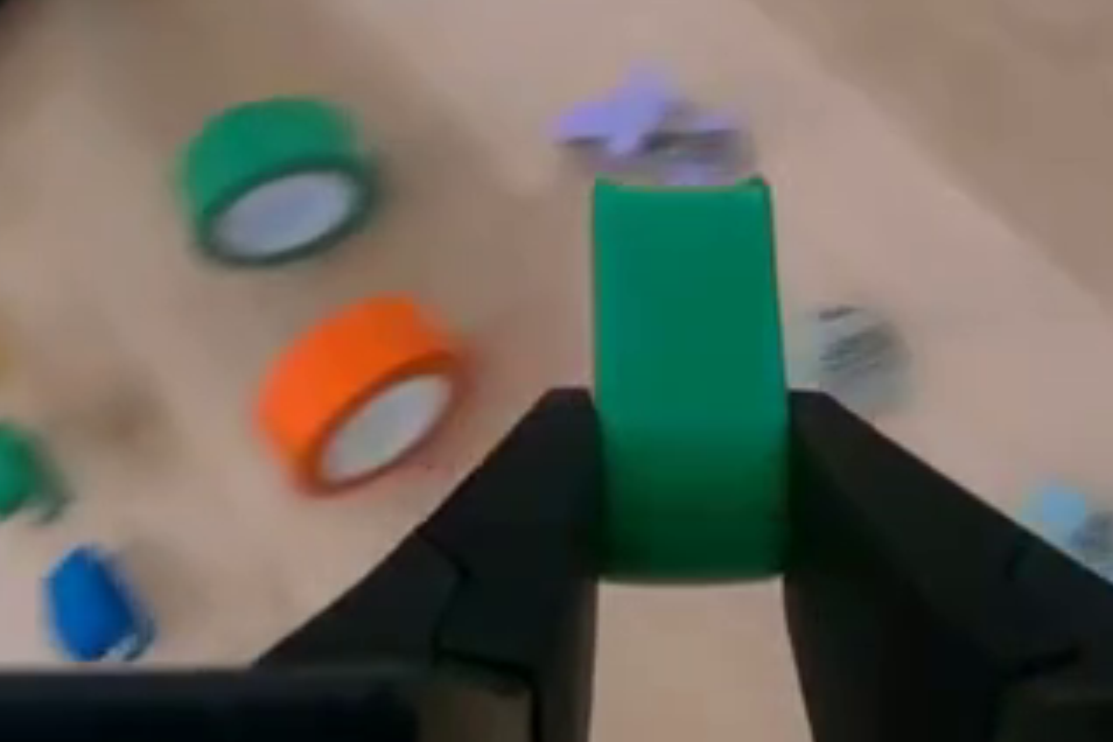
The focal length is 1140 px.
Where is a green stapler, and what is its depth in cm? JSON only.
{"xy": [687, 369], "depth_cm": 9.9}
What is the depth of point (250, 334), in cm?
39.1
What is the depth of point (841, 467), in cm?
8.7
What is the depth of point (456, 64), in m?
0.39
